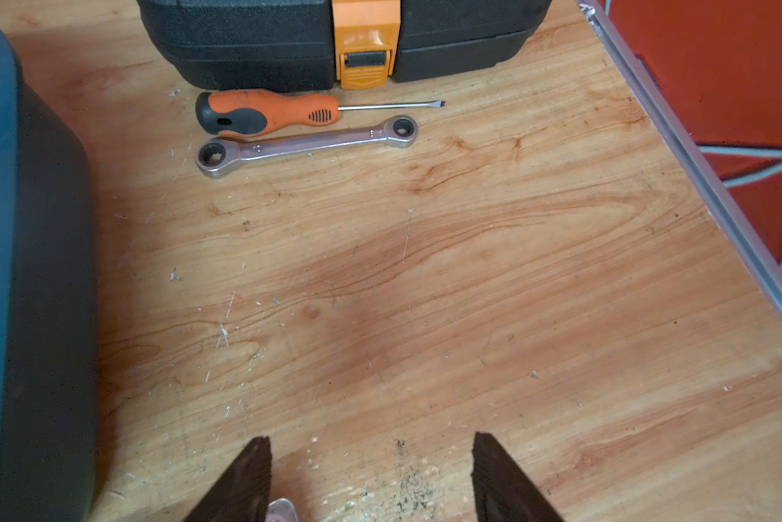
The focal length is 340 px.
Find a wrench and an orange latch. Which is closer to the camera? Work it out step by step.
Wrench: pixel (222, 154), depth ≈ 20.6 cm
Orange latch: pixel (365, 13), depth ≈ 17.9 cm
Comparison: 17.9 < 20.6
Answer: orange latch
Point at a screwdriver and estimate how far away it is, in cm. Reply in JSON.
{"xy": [239, 113], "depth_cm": 19.7}
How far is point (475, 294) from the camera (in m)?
0.195
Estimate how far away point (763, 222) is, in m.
0.270
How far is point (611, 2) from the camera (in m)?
0.331
